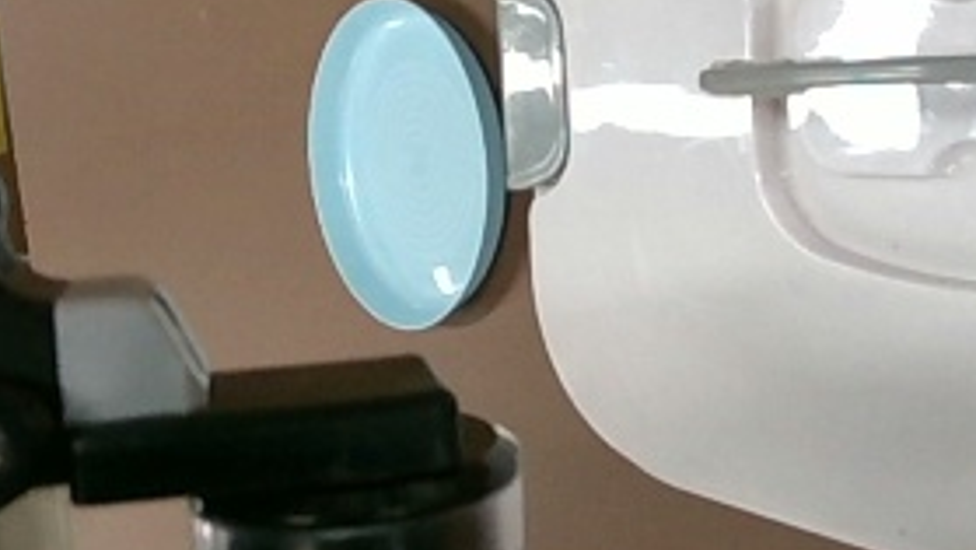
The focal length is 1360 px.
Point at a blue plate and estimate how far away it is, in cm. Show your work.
Location: (404, 131)
Opposite edges: (405, 1), (405, 327)
Size in the image = 327 − 1 = 326 px
True size ≈ 17.7 cm
Distance = focal length × true size / size in the image = 1360 × 17.7 / 326 = 73.8 cm
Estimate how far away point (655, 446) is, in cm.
39.3
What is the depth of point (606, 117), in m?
0.398
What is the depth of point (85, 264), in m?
1.210
